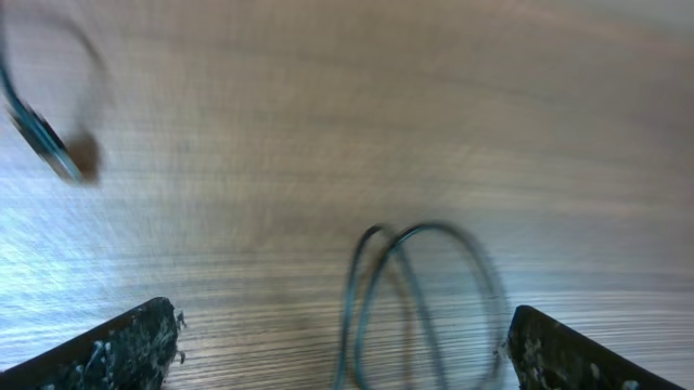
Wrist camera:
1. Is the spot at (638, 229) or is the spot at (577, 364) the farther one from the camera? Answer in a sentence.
Out of the spot at (638, 229) and the spot at (577, 364), the one further from the camera is the spot at (638, 229).
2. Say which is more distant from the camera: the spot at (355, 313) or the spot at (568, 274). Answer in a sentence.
Of the spot at (355, 313) and the spot at (568, 274), the more remote from the camera is the spot at (568, 274).
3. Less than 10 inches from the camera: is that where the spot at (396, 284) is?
yes
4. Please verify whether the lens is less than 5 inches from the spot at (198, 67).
no
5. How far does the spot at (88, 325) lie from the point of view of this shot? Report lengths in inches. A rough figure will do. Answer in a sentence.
Measured from the camera, the spot at (88, 325) is 6 inches away.
